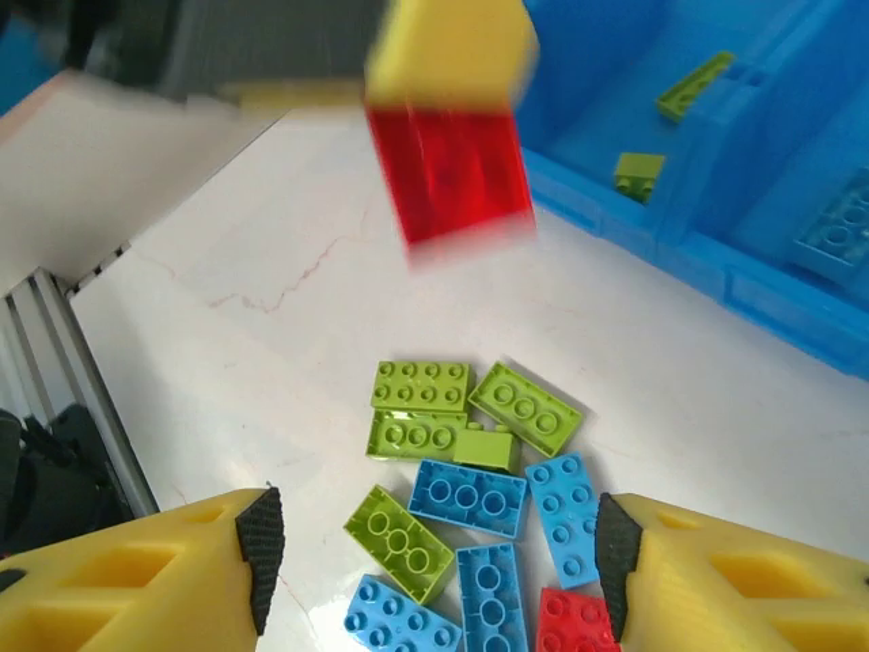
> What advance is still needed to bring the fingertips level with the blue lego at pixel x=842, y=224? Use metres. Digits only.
0.225
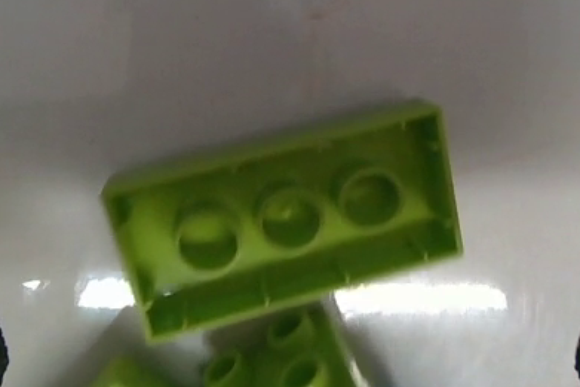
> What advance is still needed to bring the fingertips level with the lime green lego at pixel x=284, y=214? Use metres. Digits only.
0.026
